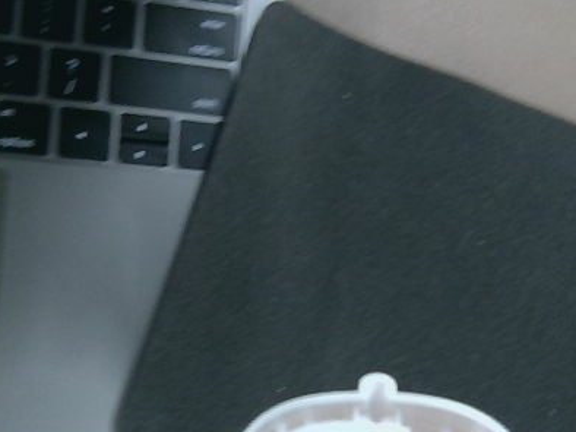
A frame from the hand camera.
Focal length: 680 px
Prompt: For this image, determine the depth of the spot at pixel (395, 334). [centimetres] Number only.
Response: 24.5

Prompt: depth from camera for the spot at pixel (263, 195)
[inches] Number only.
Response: 9.4

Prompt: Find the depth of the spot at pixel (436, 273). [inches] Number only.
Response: 9.8

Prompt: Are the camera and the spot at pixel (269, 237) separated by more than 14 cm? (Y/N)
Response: Y

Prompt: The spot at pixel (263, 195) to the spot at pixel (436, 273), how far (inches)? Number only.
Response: 2.8

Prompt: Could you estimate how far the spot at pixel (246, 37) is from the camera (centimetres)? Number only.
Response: 24.3

